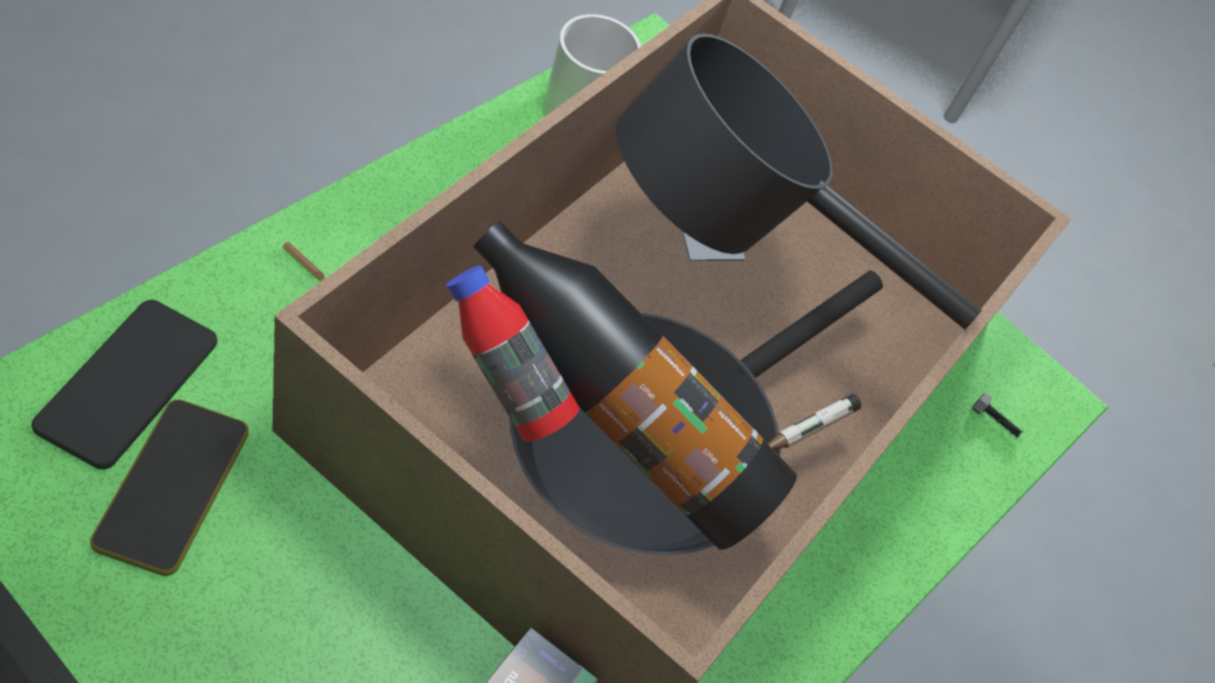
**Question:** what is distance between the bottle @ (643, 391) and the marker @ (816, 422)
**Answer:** 208 millimetres

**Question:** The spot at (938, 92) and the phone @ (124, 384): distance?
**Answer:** 1888 millimetres

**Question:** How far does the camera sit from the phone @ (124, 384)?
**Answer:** 1076 millimetres

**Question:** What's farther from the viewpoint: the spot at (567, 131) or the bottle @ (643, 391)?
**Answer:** The spot at (567, 131)

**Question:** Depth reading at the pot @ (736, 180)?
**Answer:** 1057 millimetres

